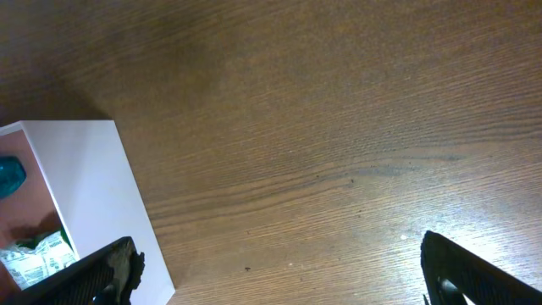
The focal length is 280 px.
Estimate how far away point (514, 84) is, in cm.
23.0
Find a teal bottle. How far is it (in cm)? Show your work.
Pixel: (15, 180)
Endpoints: (13, 156), (13, 192)
Apparent size = 192 − 156 = 36 px
Physical size ≈ 3.8 cm
Distance = focal length × physical size / apparent size = 280 × 3.8 / 36 = 29.6 cm
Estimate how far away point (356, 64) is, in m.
0.24
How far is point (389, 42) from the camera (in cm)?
23.7
